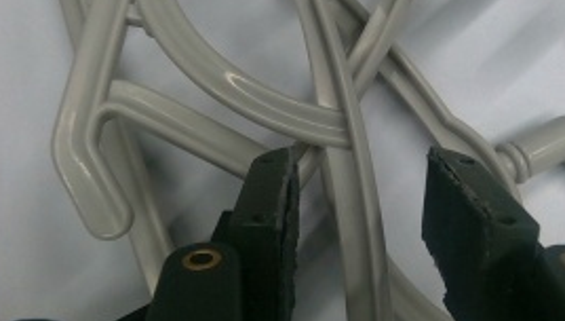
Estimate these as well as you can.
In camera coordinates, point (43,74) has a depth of seven inches.
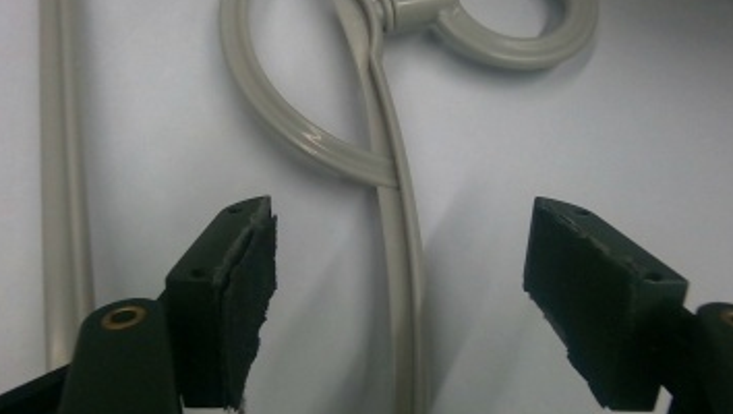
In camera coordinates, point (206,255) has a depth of three inches.
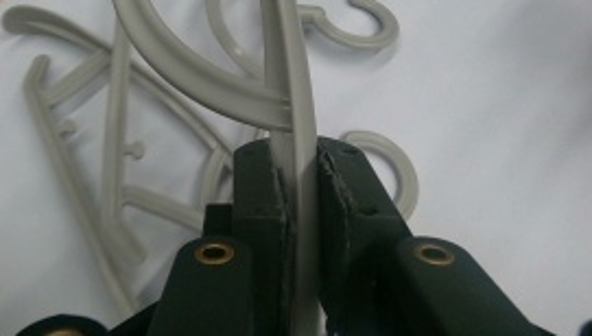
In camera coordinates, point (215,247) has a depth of three inches.
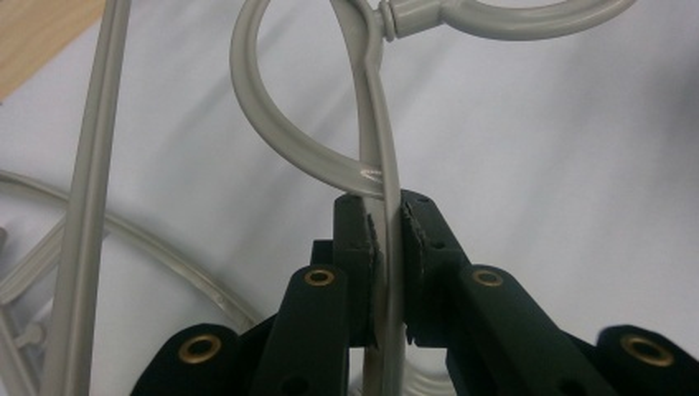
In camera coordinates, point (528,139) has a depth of nine inches.
